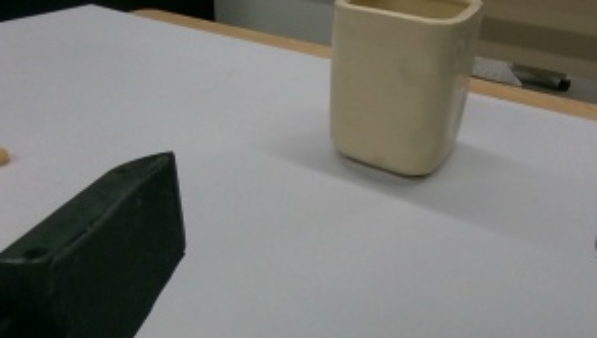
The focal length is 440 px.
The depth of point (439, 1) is 0.288 m.
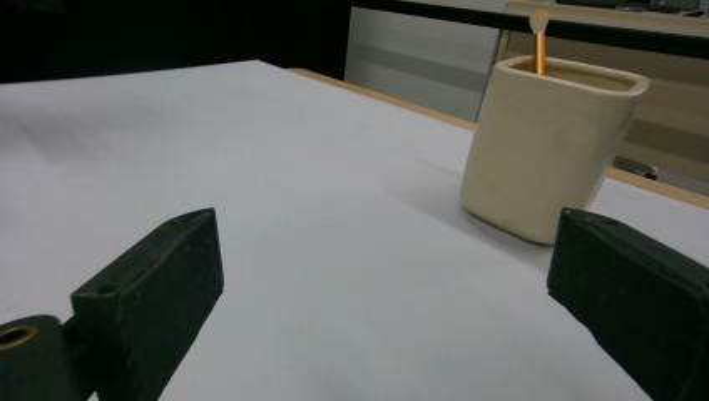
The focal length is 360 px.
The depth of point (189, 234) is 0.078 m.
